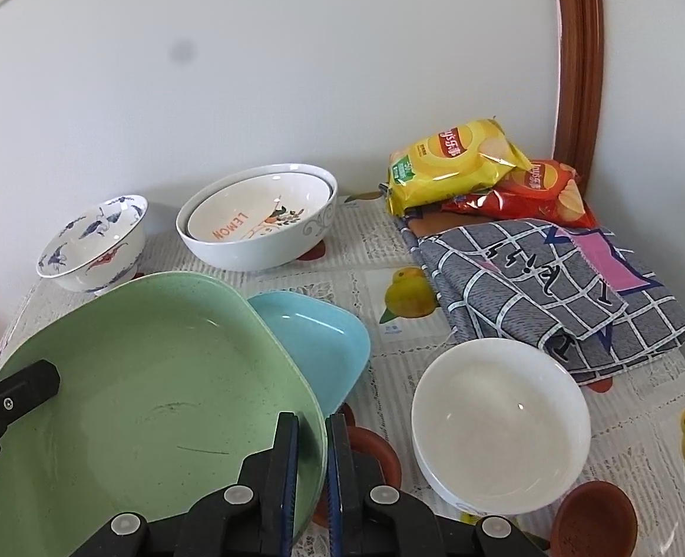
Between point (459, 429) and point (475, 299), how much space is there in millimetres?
105

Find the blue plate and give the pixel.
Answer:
(320, 336)

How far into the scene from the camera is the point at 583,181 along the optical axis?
545 mm

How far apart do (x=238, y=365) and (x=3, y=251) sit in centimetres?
69.3

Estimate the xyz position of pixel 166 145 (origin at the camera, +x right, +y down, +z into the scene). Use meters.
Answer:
(-0.250, -0.205, 0.465)

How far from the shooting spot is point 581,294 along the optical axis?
310 mm

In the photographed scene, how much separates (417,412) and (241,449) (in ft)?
0.398

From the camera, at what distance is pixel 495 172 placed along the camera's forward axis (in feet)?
1.276

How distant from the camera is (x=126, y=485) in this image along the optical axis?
4.46 inches

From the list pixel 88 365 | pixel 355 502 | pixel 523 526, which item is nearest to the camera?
pixel 355 502

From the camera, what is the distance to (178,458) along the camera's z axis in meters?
0.120

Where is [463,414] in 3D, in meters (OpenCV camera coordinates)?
(0.091, 0.097, 0.243)

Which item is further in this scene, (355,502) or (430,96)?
(430,96)

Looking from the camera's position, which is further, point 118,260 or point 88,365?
point 118,260

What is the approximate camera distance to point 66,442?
0.120m

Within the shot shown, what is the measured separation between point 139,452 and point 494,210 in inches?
17.55

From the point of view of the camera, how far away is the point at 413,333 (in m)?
0.327

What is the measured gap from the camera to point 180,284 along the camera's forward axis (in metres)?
0.155
